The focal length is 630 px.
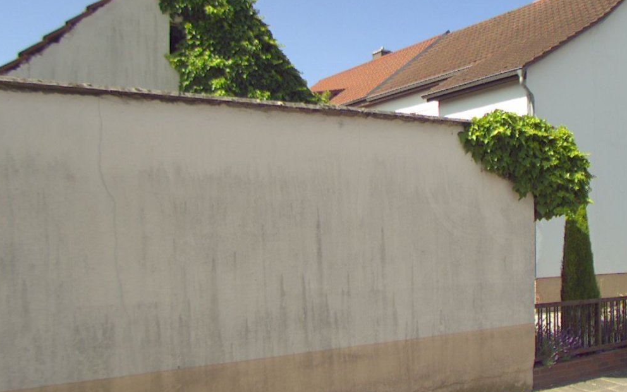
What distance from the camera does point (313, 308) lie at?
4916 mm

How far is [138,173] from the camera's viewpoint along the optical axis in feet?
14.0

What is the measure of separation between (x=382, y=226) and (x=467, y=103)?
1009 cm

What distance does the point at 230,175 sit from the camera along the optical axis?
4.63 m

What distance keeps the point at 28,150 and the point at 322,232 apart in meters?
2.18

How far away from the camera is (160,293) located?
428cm

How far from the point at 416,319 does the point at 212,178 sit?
2.23 metres

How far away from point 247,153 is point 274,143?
0.25m

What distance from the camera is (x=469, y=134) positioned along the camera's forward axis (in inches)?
234

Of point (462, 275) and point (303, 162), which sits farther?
point (462, 275)

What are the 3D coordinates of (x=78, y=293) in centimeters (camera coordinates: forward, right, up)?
(400, -146, -59)

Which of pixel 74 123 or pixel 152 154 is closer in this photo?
pixel 74 123

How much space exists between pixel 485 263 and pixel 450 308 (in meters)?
0.64

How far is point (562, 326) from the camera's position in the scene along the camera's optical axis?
22.5 ft

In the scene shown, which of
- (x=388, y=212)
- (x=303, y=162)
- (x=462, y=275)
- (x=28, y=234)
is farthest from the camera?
(x=462, y=275)

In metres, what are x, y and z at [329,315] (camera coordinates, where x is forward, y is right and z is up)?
(5.00, 0.13, -0.93)

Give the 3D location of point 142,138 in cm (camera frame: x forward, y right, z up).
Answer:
(429, -113, 36)

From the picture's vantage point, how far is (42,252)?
391cm

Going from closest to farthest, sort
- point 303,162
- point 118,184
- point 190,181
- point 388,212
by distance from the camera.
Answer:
point 118,184 < point 190,181 < point 303,162 < point 388,212

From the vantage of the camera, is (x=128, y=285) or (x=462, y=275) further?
(x=462, y=275)

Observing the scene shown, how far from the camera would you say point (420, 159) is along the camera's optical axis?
5.70 m

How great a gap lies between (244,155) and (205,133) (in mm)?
330

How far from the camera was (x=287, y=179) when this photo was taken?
4.91m
